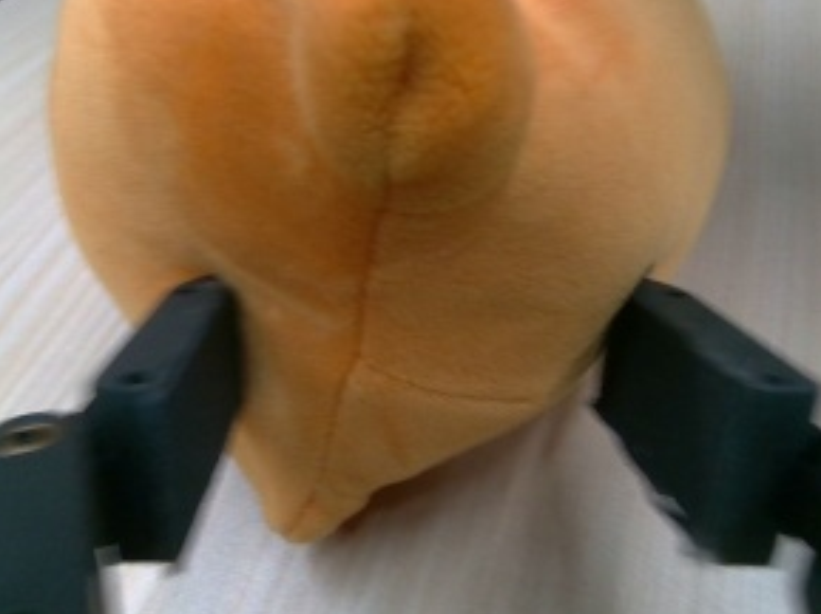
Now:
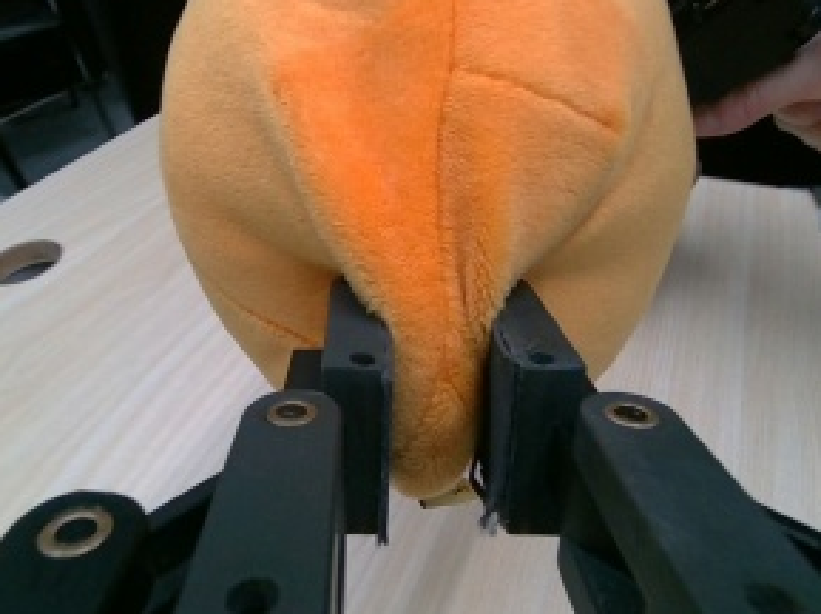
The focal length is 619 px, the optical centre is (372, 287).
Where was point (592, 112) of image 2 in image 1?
moved
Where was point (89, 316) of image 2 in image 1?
[8, 152]
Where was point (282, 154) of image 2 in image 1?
moved
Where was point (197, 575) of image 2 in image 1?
on the gripper
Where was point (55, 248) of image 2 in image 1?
out of view
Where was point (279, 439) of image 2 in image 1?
on the gripper
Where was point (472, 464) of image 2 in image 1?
on the gripper
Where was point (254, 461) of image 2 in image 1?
on the gripper
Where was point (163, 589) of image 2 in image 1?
on the gripper
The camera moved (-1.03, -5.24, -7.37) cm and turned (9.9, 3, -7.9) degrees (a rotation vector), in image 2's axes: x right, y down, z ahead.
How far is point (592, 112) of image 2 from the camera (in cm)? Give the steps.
Same point in image 1: it moved, so can't triangulate
Depth ~ 8.3 cm
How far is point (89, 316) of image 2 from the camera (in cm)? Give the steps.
Same point in image 1: (8, 152)
Lens distortion: small
Without the rotation = (8, 152) rotated by (-9.9, -3, 7.9) degrees = (-10, 208)
Parallax in y = 208 - 316 = -108 px
Pixels from centre = 208 - 287 = -79 px
Depth = (focal length * move down - pixels from centre * move ahead) / parallax = (619 * (-5.24) - (-79) * (-7.37)) / (-108) = (-3243.56 - 582.23) / (-108) = -3825.79 / (-108) = 35.4 cm
